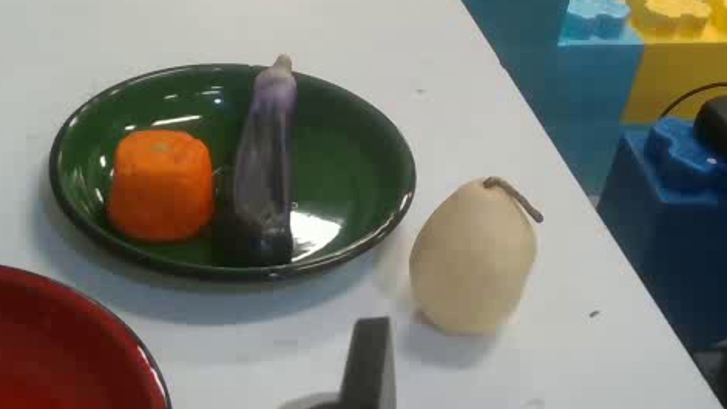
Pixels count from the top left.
the orange toy fruit width, estimated ... 5.7 cm
